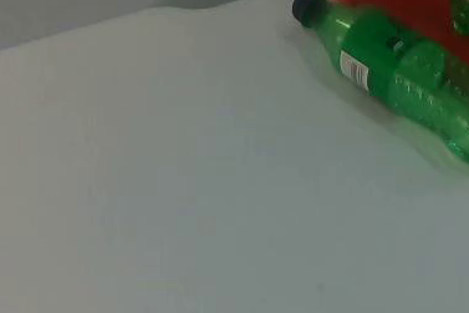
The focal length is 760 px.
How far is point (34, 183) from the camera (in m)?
0.579
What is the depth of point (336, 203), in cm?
55.6
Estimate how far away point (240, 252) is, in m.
0.526
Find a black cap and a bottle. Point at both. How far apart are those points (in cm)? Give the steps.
Black cap: at (309, 3), depth: about 66.1 cm
Bottle: at (424, 84), depth: about 57.0 cm
Difference across the image: about 12.7 cm
Depth difference = 66.1 - 57.0 = 9.1 cm
Straight-line distance = sqrt(difference across the image^2 + depth difference^2) = sqrt(12.7^2 + 9.1^2) = 15.6 cm
